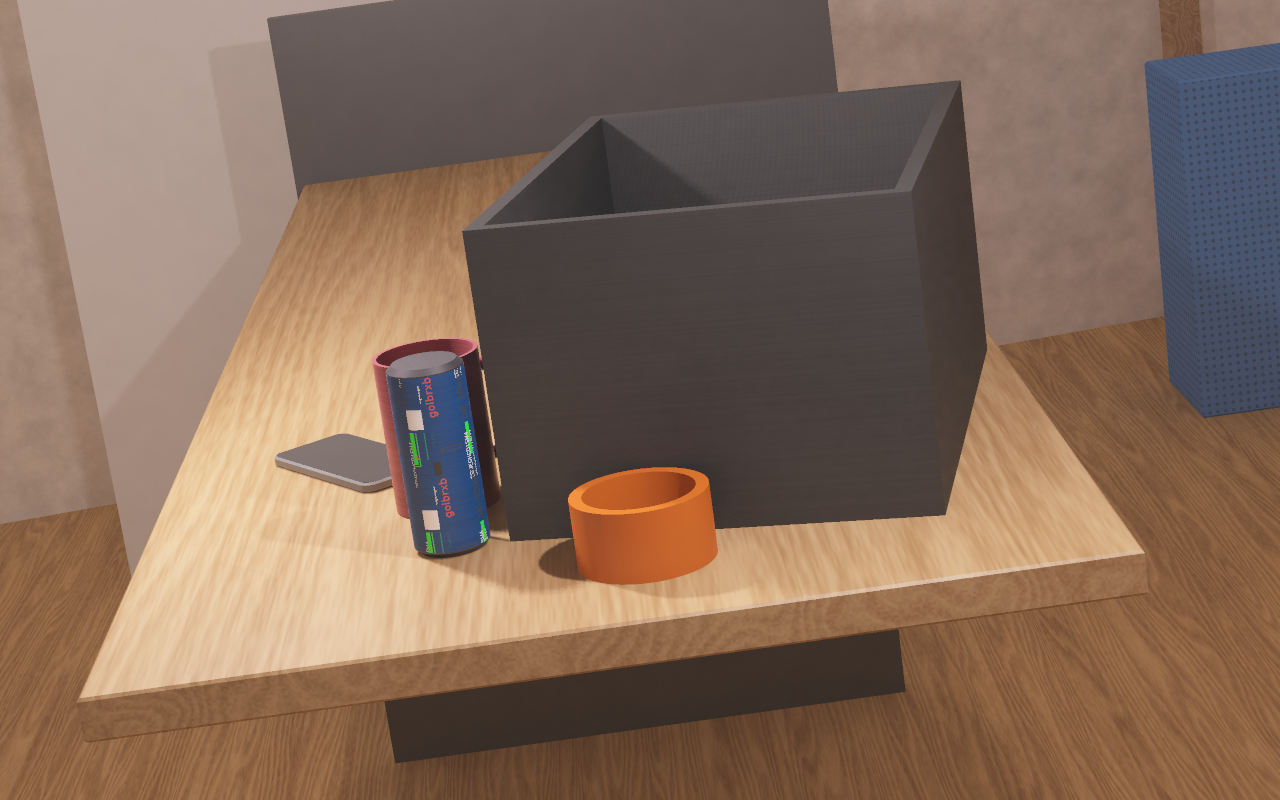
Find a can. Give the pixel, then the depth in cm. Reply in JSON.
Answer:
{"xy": [438, 454], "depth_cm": 173.1}

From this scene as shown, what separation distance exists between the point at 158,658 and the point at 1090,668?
6.595 ft

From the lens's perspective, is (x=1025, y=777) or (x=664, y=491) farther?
(x=1025, y=777)

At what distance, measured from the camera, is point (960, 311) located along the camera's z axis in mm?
1891

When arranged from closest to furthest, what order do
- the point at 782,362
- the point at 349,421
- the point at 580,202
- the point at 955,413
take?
the point at 782,362, the point at 955,413, the point at 580,202, the point at 349,421

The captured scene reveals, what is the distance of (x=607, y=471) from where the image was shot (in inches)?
68.56

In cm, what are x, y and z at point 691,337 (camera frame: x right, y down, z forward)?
(3.4, -4.1, 170.1)

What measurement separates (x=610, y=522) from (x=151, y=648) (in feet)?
1.009

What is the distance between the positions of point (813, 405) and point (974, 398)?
285mm

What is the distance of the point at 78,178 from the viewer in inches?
142.17

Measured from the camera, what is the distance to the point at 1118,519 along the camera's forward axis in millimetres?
1651

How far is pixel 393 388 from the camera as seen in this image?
5.672 feet

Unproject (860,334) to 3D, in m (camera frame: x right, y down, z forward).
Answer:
(0.144, -0.043, 1.678)

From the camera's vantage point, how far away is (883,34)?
480.7 cm

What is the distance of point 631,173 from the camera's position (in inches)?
81.90

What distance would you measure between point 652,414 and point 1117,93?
3374 millimetres

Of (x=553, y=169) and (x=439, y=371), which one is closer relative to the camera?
(x=439, y=371)

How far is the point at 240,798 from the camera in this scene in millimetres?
3384
